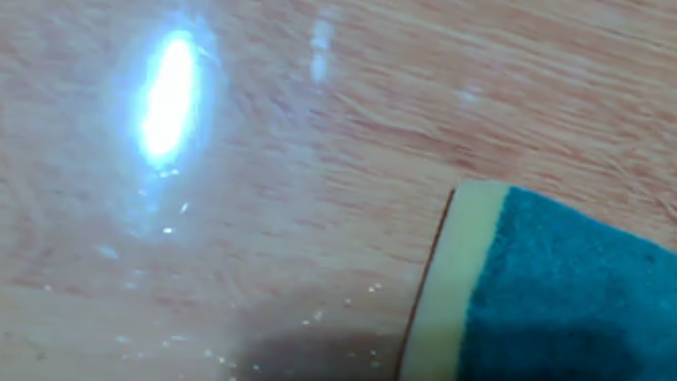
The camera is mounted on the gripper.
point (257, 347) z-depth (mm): 238
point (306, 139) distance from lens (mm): 242
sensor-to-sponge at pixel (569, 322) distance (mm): 220
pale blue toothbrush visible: Nope.
